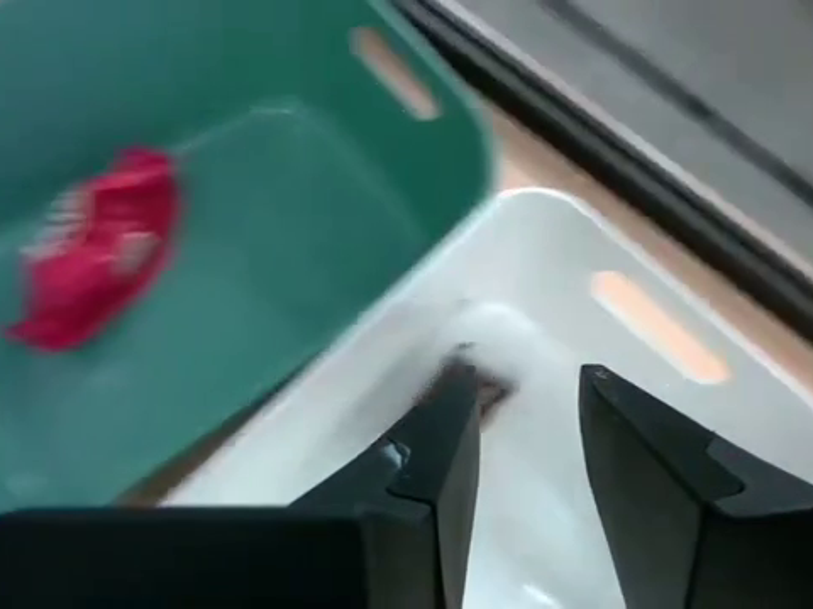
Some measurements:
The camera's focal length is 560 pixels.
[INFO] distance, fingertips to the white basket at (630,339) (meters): 0.11
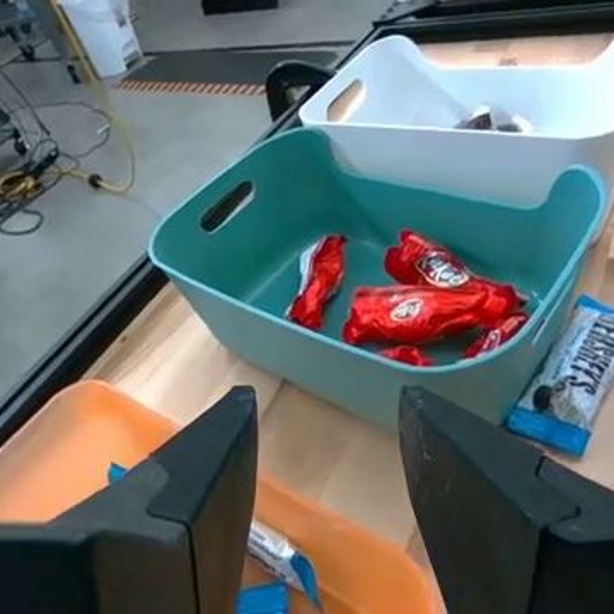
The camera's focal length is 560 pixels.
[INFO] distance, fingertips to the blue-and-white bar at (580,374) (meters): 0.19
